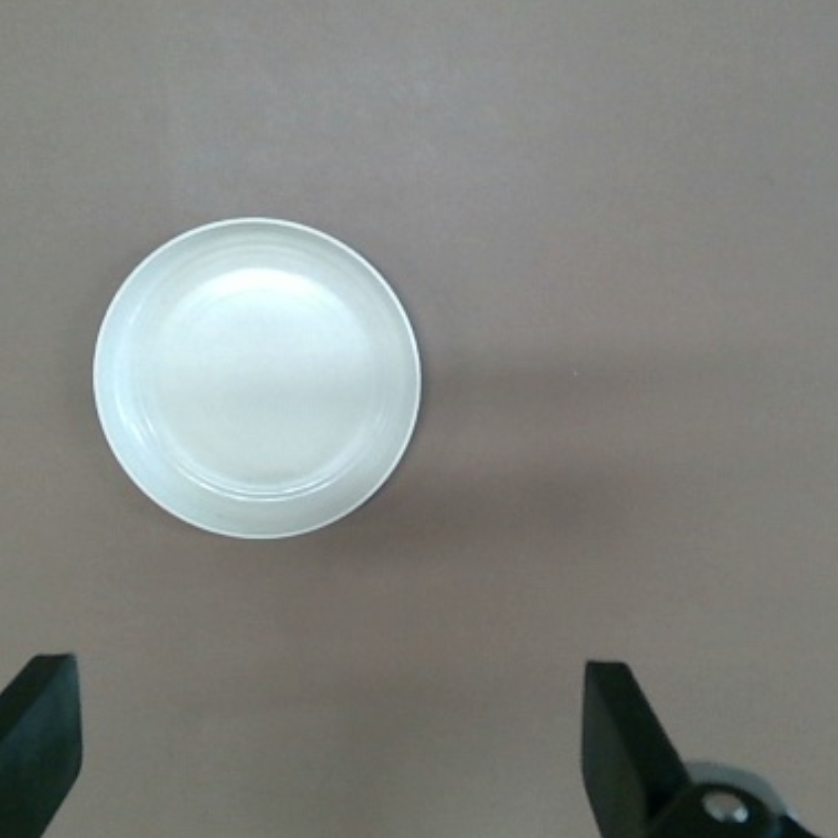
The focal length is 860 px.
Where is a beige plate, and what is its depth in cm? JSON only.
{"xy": [260, 380], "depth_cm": 54.4}
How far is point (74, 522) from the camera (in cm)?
56.1
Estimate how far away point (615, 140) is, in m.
0.525
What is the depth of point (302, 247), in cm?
52.5
